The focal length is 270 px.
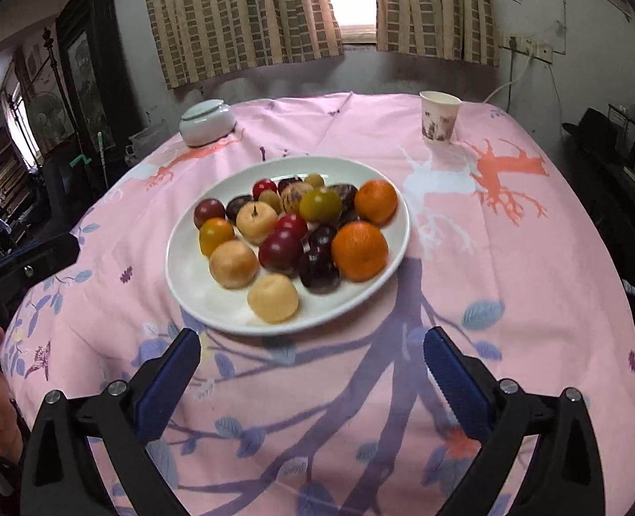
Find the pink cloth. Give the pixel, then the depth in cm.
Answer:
(514, 274), 20.8 cm

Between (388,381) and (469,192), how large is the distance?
25.3 centimetres

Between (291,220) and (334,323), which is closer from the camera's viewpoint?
(334,323)

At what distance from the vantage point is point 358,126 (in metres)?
0.477

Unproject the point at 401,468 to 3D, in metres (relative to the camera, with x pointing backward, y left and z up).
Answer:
(-0.129, -0.055, -0.137)

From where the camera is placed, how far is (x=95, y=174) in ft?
4.317

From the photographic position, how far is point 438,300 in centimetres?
21.2

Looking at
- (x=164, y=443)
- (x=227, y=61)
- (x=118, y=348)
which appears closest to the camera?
(x=164, y=443)

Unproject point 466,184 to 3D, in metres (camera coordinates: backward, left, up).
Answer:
(-0.307, -0.197, 0.096)

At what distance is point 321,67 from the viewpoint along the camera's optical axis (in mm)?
952

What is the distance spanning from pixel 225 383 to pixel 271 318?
6.7 cm

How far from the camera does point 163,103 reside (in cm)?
121.7

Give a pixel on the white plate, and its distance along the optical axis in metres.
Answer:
(186, 292), 0.230 metres

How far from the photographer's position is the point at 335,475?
134mm

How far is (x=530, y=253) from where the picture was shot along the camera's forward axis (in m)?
0.217

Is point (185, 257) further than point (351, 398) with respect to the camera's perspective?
Yes

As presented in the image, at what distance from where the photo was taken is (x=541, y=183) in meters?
0.281

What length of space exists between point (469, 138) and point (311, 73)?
0.887 m

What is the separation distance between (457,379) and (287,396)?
0.136 meters
